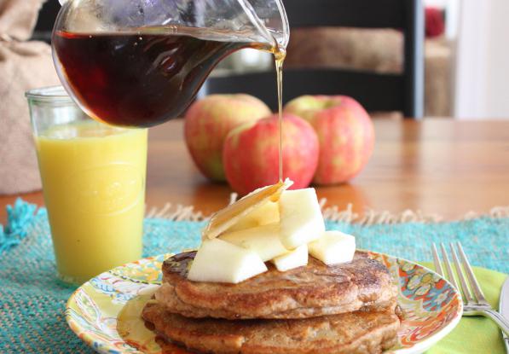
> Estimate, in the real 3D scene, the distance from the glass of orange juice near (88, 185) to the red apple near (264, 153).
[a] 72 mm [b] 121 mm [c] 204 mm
c
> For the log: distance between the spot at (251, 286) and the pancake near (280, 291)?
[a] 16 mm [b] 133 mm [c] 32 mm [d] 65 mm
a
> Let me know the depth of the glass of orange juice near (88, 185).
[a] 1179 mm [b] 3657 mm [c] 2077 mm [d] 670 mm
d
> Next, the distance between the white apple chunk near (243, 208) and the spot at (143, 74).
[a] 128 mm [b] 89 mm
b
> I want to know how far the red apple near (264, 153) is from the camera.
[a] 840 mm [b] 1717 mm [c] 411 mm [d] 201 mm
a
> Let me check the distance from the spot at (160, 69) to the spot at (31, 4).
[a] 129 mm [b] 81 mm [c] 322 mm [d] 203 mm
c
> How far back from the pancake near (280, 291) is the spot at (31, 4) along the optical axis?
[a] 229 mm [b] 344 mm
b
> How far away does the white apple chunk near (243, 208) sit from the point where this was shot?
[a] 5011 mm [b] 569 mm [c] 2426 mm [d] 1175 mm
b
